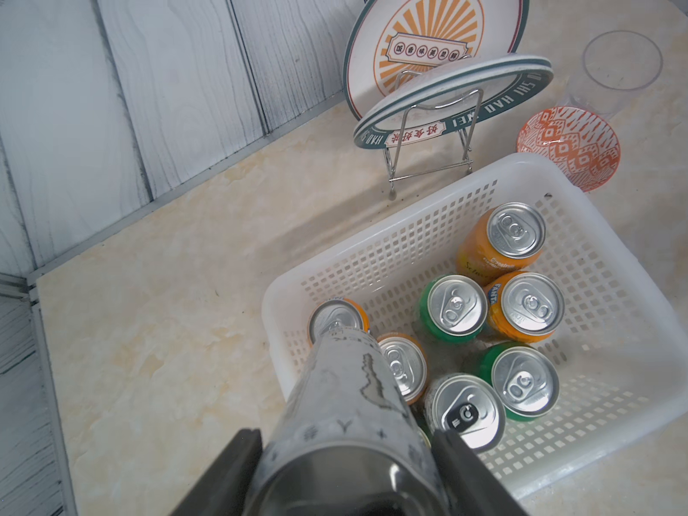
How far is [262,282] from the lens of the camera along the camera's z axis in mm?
418

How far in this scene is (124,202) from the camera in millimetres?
473

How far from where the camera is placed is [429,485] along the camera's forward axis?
0.212 ft

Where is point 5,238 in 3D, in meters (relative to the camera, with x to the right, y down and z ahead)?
(-0.510, -0.028, 0.420)

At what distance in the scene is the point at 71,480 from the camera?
0.376 meters

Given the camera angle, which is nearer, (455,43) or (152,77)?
(455,43)

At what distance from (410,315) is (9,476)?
0.582 m

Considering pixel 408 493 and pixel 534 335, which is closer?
pixel 408 493

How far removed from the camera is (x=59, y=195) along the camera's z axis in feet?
1.354

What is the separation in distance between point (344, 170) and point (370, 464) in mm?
423

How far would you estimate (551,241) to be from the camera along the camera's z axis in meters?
0.322

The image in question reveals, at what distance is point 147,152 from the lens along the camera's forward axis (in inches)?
17.01

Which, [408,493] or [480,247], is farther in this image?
[480,247]

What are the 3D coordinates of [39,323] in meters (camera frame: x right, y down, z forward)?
(-0.491, 0.099, 0.445)

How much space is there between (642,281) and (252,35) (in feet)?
1.649

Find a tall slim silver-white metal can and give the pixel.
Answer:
(344, 383)

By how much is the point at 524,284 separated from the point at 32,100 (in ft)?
1.802

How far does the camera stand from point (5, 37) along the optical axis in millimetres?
279
